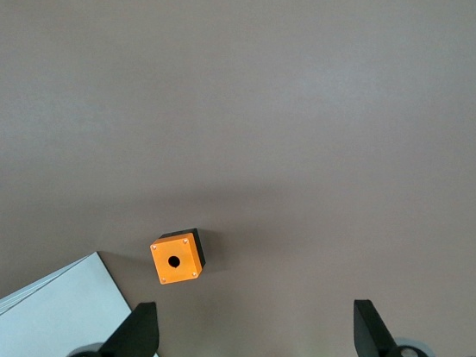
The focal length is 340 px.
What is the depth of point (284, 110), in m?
0.614
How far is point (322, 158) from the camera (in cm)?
62.8
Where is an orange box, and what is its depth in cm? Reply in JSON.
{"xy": [177, 251], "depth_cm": 60.0}
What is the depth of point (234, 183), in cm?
64.1
